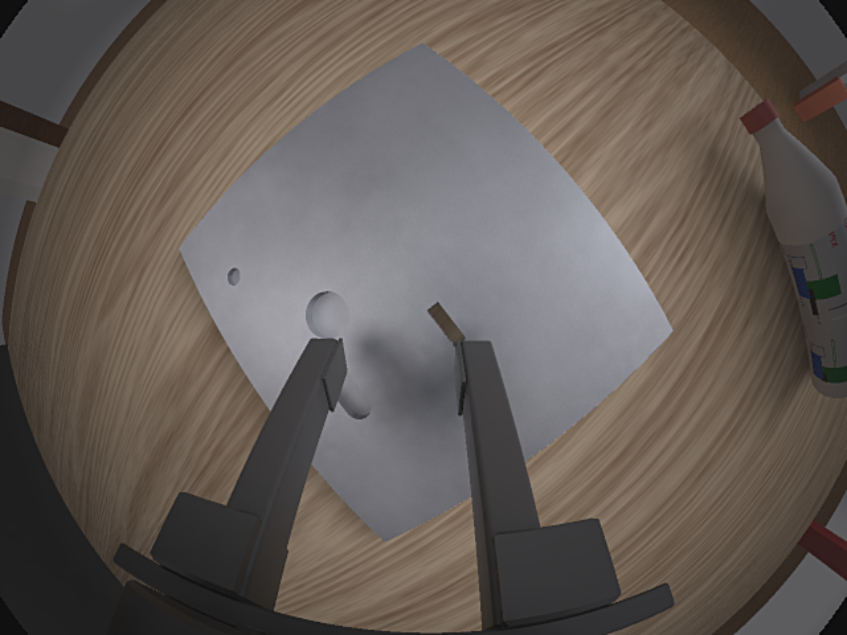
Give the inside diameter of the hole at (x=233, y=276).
1 centimeter

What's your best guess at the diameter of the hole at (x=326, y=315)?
2 centimeters

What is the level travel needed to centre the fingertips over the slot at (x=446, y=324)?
2 centimeters

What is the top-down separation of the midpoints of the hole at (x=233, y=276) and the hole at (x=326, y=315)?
6 centimeters

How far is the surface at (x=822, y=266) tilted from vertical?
19°

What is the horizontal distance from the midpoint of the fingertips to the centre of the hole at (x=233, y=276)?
10 centimeters

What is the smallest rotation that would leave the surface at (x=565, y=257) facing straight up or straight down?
0°

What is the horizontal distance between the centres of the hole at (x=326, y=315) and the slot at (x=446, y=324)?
5 centimeters

